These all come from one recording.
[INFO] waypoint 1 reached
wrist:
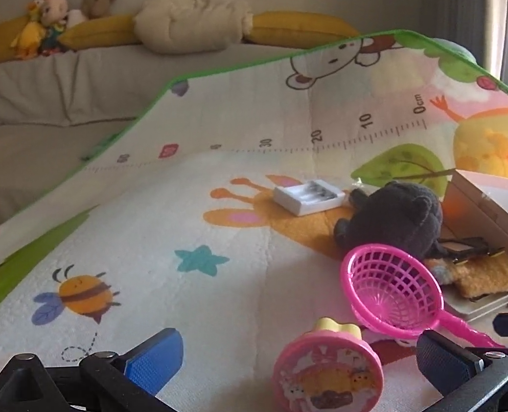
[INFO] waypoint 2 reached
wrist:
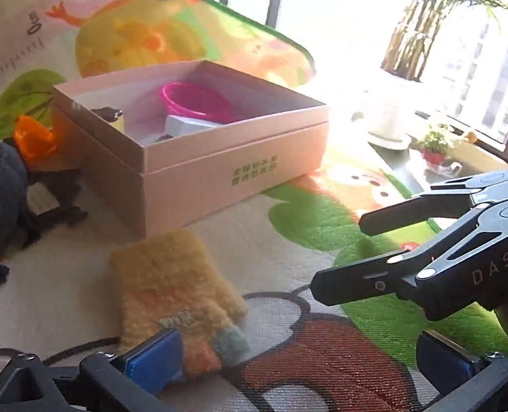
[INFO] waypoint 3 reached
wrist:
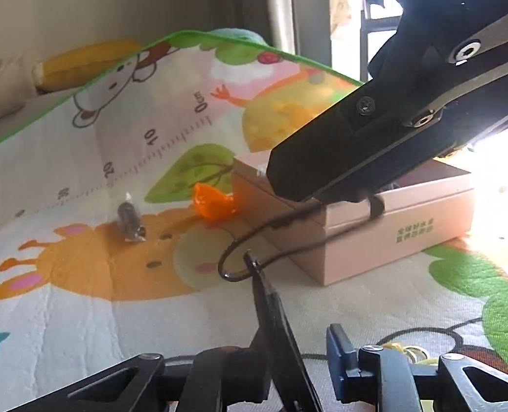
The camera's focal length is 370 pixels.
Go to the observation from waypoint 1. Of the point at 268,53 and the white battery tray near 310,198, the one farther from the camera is the point at 268,53.
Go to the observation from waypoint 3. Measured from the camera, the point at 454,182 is 32cm away.
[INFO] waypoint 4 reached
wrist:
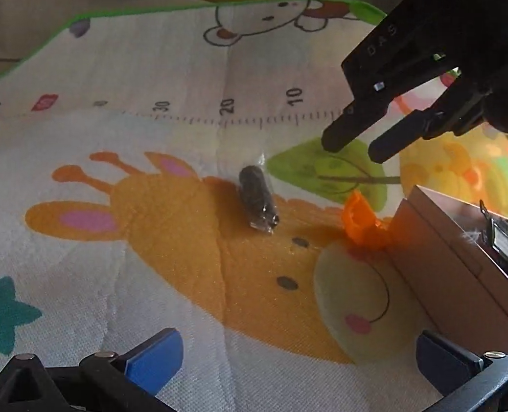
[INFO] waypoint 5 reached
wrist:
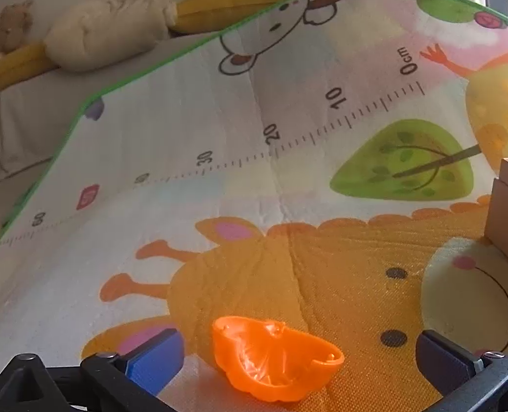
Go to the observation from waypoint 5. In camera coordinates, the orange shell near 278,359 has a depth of 15cm.
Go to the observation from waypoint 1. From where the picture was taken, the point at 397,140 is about 60cm away.
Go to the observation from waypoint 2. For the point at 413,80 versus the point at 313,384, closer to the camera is the point at 313,384.
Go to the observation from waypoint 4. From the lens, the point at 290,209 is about 34cm away.
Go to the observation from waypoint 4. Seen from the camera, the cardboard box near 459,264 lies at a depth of 24cm.
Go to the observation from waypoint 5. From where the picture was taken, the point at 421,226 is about 28cm away.
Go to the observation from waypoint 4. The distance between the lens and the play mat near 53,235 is 20cm.
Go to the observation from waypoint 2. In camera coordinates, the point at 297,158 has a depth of 32cm.
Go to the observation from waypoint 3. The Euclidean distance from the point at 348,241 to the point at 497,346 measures 14cm.
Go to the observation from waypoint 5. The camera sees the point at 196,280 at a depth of 24cm.
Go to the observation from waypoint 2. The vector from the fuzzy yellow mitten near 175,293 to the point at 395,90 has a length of 182cm.
